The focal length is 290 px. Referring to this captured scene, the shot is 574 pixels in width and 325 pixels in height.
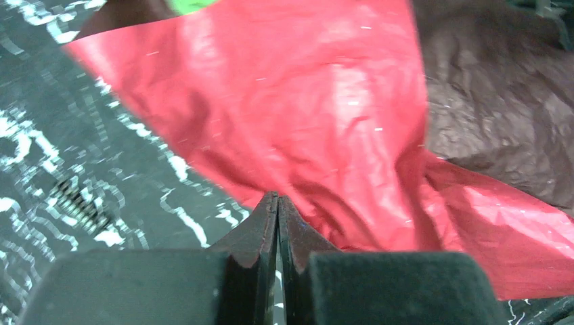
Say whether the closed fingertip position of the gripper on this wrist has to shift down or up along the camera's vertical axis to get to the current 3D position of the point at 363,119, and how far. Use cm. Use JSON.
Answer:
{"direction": "up", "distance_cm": 5.7}

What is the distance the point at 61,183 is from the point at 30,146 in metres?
0.062

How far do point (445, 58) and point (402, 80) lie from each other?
0.038 m

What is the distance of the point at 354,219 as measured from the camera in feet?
0.879

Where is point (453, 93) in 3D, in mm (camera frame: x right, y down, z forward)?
(145, -61, 245)

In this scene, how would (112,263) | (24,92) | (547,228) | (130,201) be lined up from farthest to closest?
(24,92) > (130,201) > (547,228) > (112,263)

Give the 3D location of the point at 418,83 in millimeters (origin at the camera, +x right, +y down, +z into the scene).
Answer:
(115, -69, 245)

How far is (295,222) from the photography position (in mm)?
103

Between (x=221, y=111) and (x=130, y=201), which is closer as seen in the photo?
(x=221, y=111)

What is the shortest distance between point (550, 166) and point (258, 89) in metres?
0.259

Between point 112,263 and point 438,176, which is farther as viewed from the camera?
point 438,176

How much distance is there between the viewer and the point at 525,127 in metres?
0.240

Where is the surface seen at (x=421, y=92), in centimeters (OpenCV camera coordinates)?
(11.8, -6.1, 24.5)

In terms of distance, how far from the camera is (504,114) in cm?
24.1

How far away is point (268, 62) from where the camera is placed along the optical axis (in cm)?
26.5

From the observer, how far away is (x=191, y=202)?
303mm

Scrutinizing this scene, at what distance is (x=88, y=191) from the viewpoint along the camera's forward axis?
1.081ft

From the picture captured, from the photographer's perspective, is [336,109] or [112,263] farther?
[336,109]

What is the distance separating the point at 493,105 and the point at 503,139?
30 millimetres

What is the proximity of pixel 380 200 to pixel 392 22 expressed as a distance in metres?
0.152

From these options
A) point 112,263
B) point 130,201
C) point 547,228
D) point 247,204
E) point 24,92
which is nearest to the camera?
point 112,263

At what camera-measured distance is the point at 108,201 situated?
0.325m

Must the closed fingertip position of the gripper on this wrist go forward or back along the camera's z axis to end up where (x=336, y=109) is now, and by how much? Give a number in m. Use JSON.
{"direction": "forward", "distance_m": 0.107}

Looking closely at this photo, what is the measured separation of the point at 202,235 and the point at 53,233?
0.195 meters

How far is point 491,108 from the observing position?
242mm

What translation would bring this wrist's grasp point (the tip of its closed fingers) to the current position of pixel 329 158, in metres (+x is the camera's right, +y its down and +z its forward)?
(0.045, -0.024, 0.114)

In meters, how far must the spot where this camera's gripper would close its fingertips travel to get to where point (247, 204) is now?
0.150
